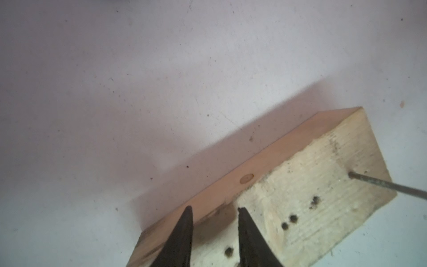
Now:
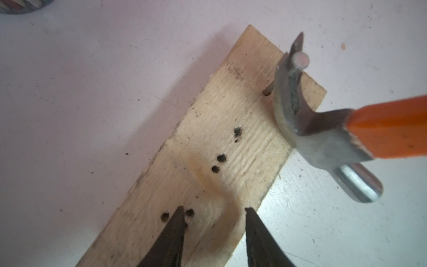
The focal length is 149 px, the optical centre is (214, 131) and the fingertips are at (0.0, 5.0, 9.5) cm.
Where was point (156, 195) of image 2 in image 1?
[229, 228]
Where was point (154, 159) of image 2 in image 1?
[239, 195]
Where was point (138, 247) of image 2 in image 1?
out of view
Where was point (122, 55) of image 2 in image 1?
[200, 65]
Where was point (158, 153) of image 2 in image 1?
[244, 192]
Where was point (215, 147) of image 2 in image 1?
[292, 206]
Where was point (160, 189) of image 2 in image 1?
[234, 224]
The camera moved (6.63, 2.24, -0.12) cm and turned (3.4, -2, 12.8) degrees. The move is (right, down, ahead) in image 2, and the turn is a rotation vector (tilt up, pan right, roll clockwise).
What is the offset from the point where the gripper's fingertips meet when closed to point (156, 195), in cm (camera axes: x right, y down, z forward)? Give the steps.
Match in image 1: (229, 228)
Lens distortion: small
Without the rotation = (229, 228) rotated by (-3.4, 2, -12.8) degrees = (258, 235)
Shift in x = 258 - 156 = 102 px
Pixels from centre = 258 - 214 = 44 px
Depth = (focal length × move right - pixels from centre × move ahead) / shift = (149 × 6.63 - 44 × (-0.12)) / 102 = (987.87 - (-5.28)) / 102 = 993.15 / 102 = 9.7 cm
Right of the camera ≈ -3.8 cm
Down from the camera ≈ 3.9 cm
Offset = (right, down, depth) - fingertips = (-3.8, 3.9, 9.7) - (0.0, 5.0, 9.5) = (-3.8, -1.1, 0.2) cm
Between the fingers? maybe
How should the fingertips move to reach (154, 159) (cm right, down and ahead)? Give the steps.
Match in image 1: (239, 195)
Lens distortion: small
Without the rotation = (239, 195) rotated by (-3.4, 2, -12.8) degrees = (260, 198)
Shift in x = 260 - 154 = 106 px
Pixels from centre = 260 - 214 = 46 px
Depth = (focal length × move right - pixels from centre × move ahead) / shift = (149 × 6.63 - 46 × (-0.12)) / 106 = (987.87 - (-5.52)) / 106 = 993.39 / 106 = 9.4 cm
Right of the camera ≈ -3.7 cm
Down from the camera ≈ 1.6 cm
Offset = (right, down, depth) - fingertips = (-3.7, 1.6, 9.4) - (0.0, 5.0, 9.5) = (-3.7, -3.4, -0.1) cm
Between the fingers? no
